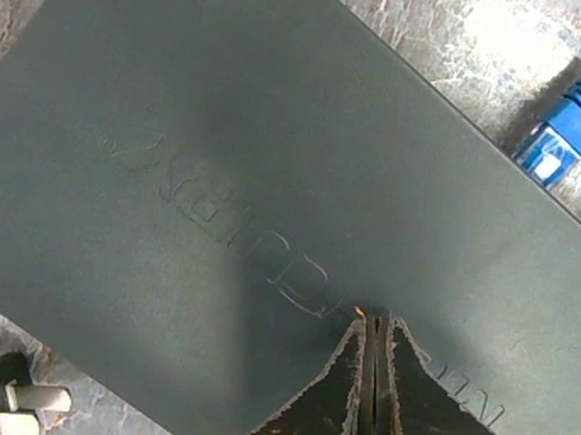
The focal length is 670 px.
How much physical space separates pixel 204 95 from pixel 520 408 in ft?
0.335

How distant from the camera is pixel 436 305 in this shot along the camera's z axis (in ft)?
0.485

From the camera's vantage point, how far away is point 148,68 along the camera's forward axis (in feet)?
0.456

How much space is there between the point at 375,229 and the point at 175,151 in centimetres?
4.5

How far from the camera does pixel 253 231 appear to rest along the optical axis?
0.476 feet

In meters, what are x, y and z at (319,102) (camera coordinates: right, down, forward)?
(0.006, -0.024, 0.139)

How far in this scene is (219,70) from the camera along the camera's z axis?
13.8 centimetres

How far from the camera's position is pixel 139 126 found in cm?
14.1

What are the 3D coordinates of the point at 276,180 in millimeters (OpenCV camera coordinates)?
(-2, -8, 143)

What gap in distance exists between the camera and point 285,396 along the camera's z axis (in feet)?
0.504

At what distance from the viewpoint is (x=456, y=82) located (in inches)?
6.38

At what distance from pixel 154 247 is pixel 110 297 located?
0.049ft

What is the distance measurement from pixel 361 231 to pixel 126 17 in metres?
0.064

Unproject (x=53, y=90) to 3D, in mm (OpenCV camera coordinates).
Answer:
(-46, -25, 141)

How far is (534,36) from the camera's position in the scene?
15.9cm

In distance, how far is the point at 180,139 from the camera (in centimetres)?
14.2

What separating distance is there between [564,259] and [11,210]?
12.0 cm

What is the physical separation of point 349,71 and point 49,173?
6.5cm
